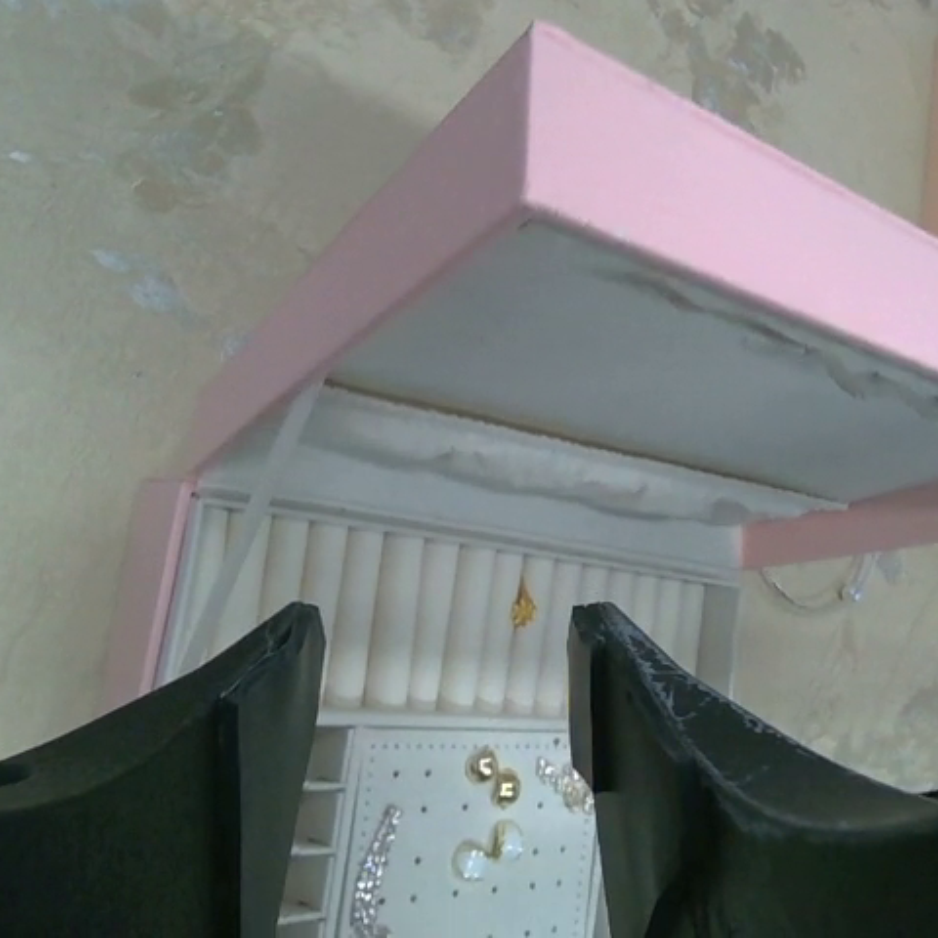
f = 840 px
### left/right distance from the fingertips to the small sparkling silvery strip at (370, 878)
Something like 0.034 m to the left.

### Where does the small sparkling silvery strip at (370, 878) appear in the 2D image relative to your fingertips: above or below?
In the 2D image, the small sparkling silvery strip at (370, 878) is below the fingertips.

